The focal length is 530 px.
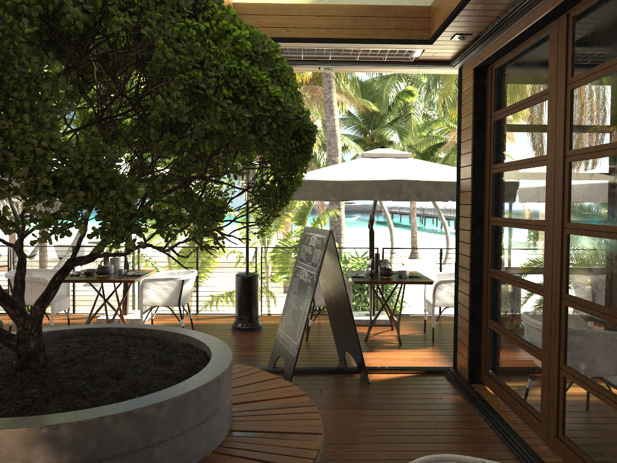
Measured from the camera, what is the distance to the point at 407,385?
480 centimetres

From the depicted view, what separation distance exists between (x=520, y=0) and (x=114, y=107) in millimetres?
2785

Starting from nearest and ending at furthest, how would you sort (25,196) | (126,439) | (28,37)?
(28,37) < (25,196) < (126,439)

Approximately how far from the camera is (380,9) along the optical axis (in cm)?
445

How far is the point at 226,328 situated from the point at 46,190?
5.65 meters

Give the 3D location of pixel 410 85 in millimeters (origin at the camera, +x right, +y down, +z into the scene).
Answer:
(6526, -8737, 34341)

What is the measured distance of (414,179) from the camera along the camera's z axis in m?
5.39

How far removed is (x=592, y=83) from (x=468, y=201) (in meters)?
1.87

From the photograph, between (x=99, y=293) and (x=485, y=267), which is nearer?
(x=485, y=267)

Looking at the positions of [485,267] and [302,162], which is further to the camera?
[485,267]

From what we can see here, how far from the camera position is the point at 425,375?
5094mm

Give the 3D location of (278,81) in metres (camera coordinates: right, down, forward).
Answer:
(-0.12, -0.55, 2.10)

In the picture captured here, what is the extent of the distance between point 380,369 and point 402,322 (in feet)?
7.36

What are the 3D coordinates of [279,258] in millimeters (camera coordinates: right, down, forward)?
(-726, 954, 13549)

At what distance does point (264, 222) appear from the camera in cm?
232

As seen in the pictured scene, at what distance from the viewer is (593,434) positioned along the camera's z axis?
10.0ft

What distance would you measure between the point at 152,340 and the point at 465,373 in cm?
299

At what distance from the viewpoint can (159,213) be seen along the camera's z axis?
170 cm

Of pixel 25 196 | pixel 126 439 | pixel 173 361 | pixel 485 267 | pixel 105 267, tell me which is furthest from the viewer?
pixel 105 267

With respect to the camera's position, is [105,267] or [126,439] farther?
[105,267]

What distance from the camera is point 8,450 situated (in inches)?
72.7

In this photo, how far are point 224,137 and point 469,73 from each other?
3.68m

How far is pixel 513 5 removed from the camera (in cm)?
356
